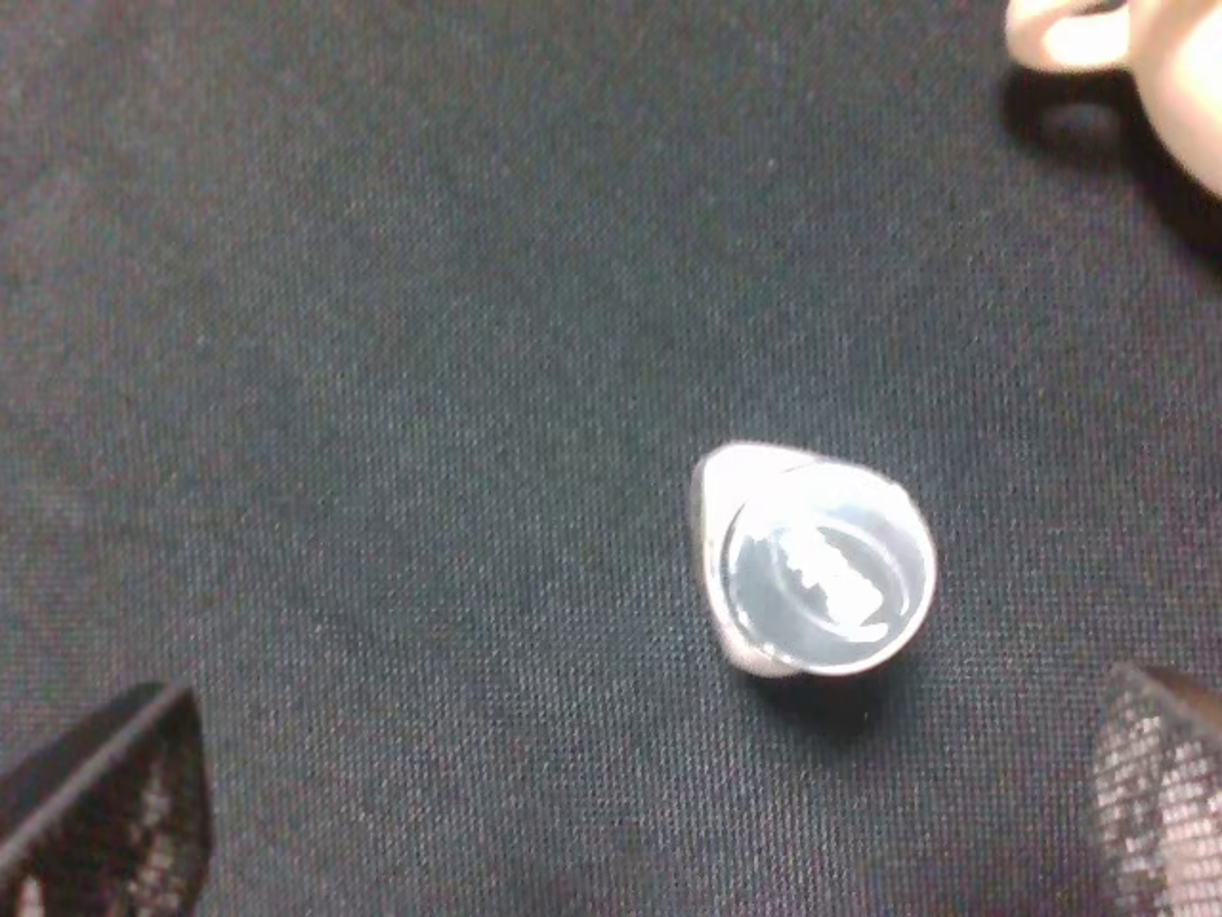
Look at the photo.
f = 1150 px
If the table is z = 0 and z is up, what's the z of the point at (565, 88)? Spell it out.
Zero centimetres
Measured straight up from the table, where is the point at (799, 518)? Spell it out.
Eight centimetres
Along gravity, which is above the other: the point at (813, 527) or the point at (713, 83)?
The point at (813, 527)
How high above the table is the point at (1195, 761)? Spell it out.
Fifteen centimetres
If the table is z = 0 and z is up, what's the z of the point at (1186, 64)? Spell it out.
Three centimetres
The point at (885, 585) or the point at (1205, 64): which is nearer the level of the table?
The point at (1205, 64)
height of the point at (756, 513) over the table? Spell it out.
Eight centimetres
